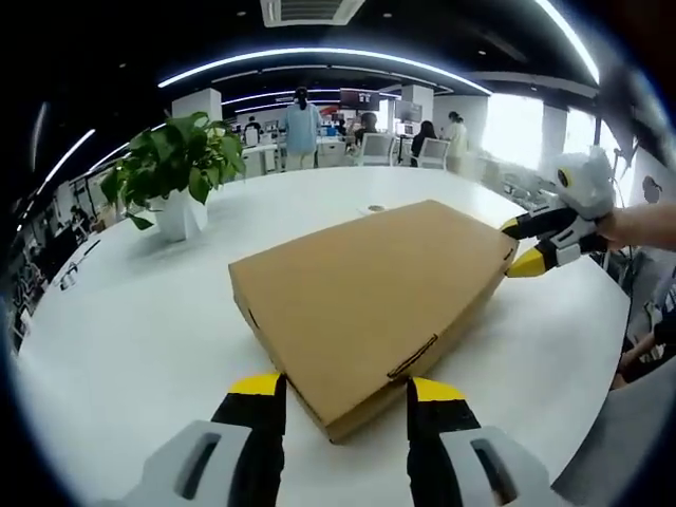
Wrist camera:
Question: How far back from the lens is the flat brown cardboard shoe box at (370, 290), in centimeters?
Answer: 14.2 centimeters

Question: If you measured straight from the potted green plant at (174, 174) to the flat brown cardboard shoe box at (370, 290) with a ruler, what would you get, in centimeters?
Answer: 44.4 centimeters

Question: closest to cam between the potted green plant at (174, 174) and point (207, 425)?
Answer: point (207, 425)

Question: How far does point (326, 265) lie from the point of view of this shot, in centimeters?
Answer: 16.2 centimeters

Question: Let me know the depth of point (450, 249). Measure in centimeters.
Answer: 18.6 centimeters

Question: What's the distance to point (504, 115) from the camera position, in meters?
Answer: 2.808 meters

